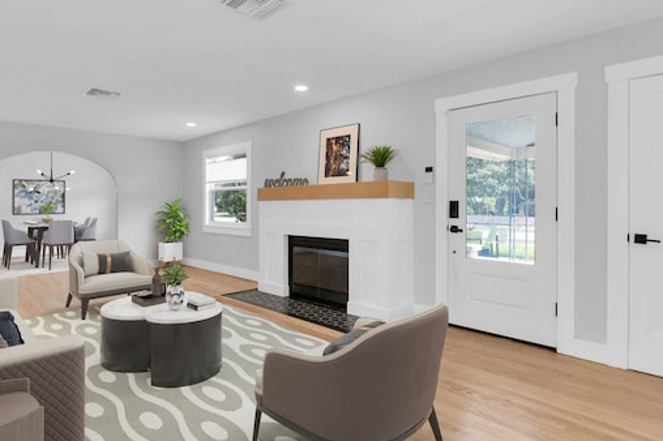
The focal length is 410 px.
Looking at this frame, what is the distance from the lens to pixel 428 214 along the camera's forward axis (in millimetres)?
4073

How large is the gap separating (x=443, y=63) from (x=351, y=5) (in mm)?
1377

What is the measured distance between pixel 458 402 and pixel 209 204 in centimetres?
590

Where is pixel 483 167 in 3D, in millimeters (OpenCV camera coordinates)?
(1388, -485, 3670)

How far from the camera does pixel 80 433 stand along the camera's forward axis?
1896 mm

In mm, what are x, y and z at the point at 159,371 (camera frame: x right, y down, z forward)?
(-1116, 978, 2739)

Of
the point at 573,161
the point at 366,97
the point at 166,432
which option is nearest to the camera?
the point at 166,432

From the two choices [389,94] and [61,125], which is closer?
[389,94]

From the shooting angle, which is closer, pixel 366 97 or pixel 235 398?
pixel 235 398

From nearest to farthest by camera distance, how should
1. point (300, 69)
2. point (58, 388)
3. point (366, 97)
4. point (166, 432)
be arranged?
point (58, 388) → point (166, 432) → point (300, 69) → point (366, 97)

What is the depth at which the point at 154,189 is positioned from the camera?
7733 mm

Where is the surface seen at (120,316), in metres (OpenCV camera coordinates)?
(-1.51, 0.68, 3.01)

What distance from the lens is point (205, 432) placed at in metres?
2.20

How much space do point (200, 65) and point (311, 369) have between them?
312 cm

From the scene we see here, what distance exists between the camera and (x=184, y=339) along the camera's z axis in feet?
8.99

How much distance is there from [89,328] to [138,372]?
1.42 meters

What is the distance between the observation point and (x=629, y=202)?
9.54ft

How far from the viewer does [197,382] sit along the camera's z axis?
279 centimetres

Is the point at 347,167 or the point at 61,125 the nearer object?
the point at 347,167

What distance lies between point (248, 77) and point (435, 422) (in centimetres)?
348

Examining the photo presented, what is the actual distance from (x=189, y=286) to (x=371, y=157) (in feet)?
10.8

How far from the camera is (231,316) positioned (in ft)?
14.3

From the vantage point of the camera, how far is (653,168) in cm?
281
